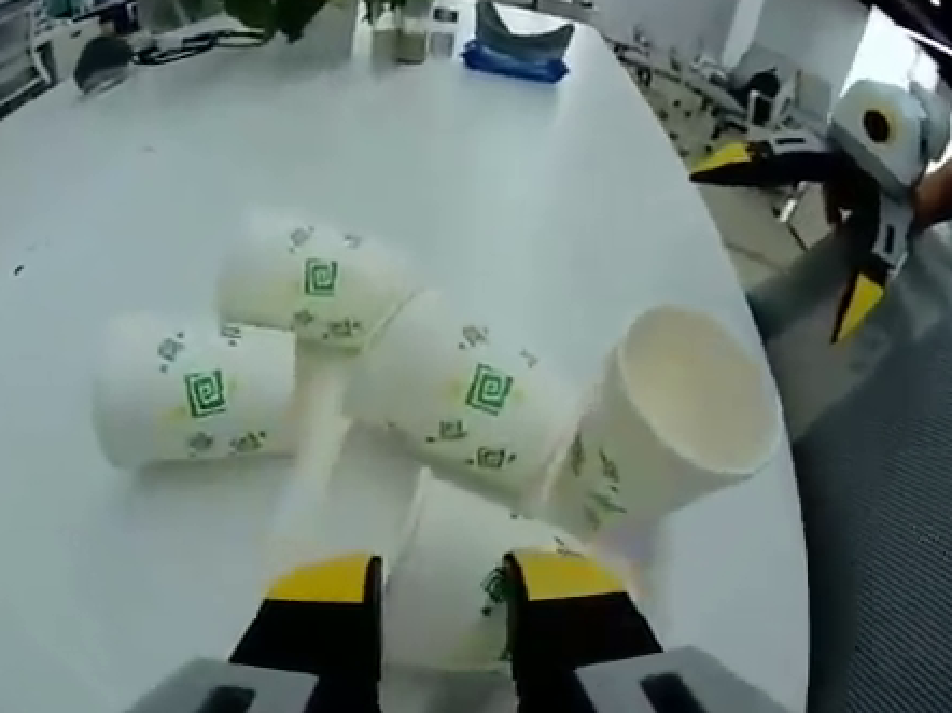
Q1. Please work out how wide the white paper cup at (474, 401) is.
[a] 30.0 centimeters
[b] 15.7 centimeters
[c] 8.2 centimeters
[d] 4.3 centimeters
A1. [c] 8.2 centimeters

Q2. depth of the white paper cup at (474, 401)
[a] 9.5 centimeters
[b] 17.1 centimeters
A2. [b] 17.1 centimeters

